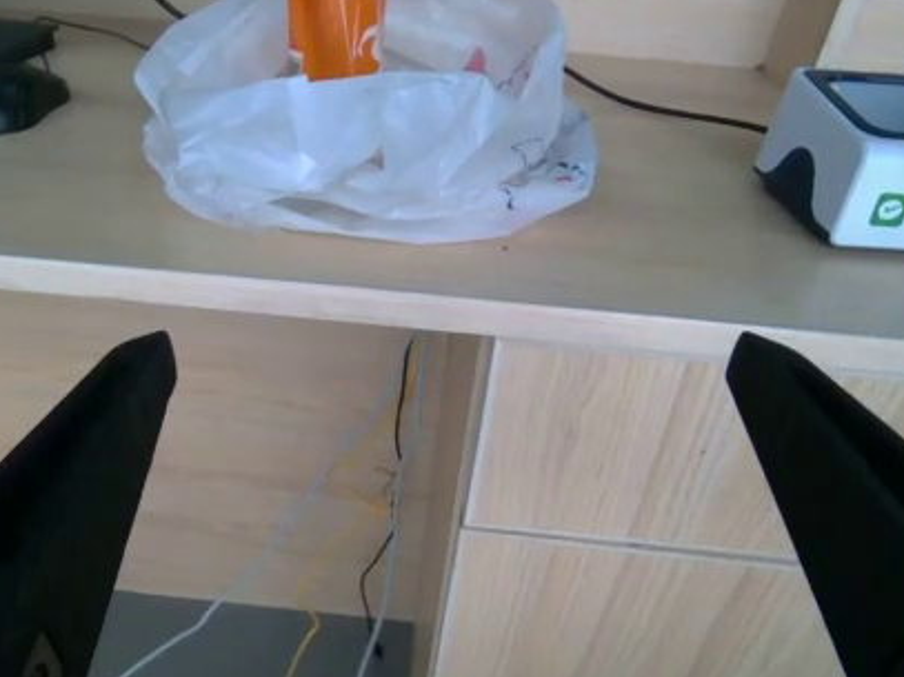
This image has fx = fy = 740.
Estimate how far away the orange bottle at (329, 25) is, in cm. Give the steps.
True size ≈ 5.5 cm
Opposite edges: (292, 25), (383, 25)
Size in pixels = 383 - 292 = 91 px
Distance = focal length · true size / size in pixels = 740 · 5.5 / 91 = 44.7 cm
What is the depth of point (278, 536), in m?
1.169
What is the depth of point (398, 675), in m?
1.185
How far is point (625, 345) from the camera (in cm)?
33.4
